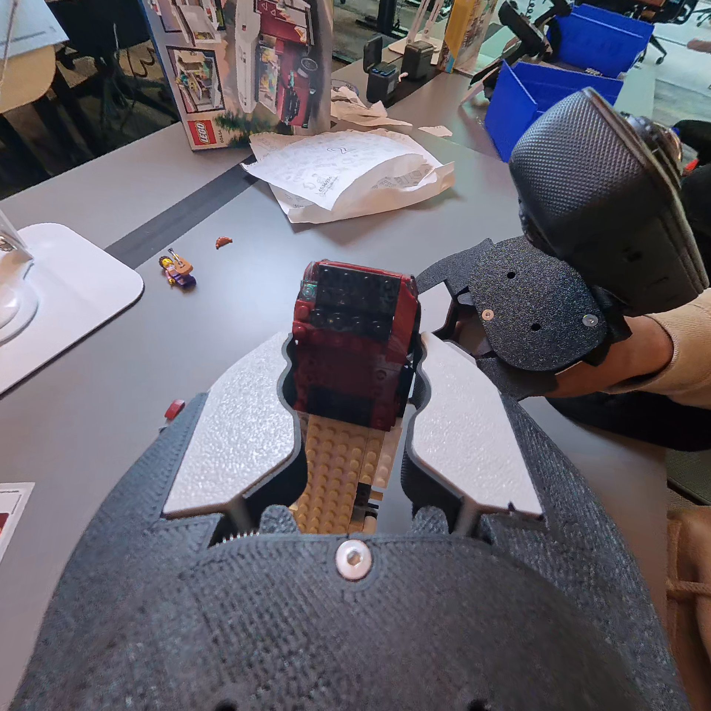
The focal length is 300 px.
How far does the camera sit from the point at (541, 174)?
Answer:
Around 7.8 centimetres
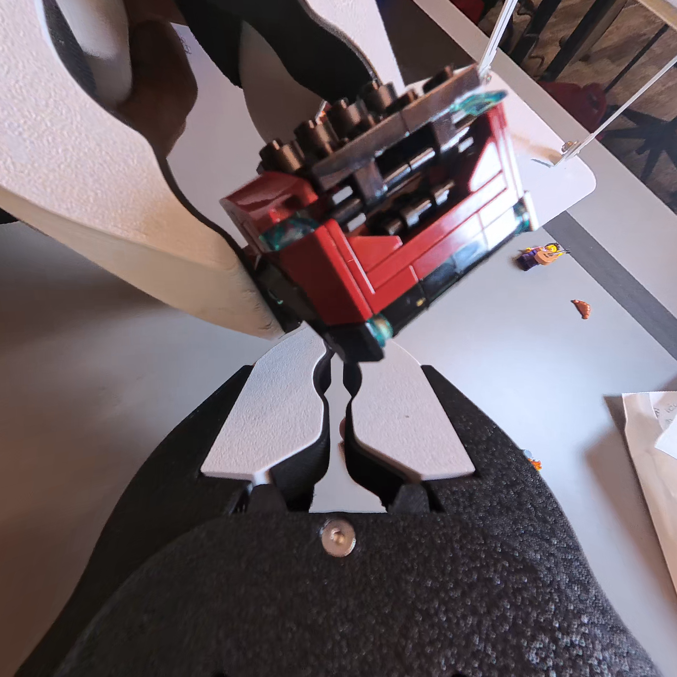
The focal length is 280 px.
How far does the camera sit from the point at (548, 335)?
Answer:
Around 26.7 centimetres
